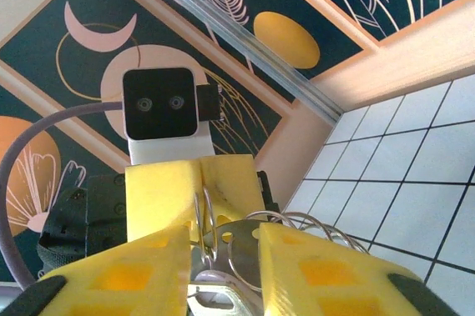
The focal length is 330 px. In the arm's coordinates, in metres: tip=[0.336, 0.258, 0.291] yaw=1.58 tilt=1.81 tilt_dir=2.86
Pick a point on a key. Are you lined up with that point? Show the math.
Key: pixel (240, 253)
Where the gripper would land if it went straight down: (224, 240)
Gap right in the picture ≈ -0.007 m, after correcting for the viewing angle (in raw pixels, the point is right of the landing spot)
Gap up in the picture ≈ 0.019 m, after correcting for the viewing angle (in raw pixels, the point is below the landing spot)
Picture right, in the arm's axes = (cos(yaw), sin(yaw)) = (cos(1.58), sin(1.58)) = (-0.009, 1.000)
Picture up, in the arm's axes = (-sin(yaw), cos(yaw)) = (-1.000, -0.009)
Move = gap right × picture right + gap up × picture up = -0.007 × (-0.009, 1.000) + 0.019 × (-1.000, -0.009) = (-0.019, -0.007) m
Target = tip + move = (0.336, 0.258) + (-0.019, -0.007) = (0.317, 0.251) m
Distance to move = √((-0.019)² + (-0.007)²) = 0.02025 m
Lined up (within 0.02 m)? 0.02025 ≥ 0.02, so no
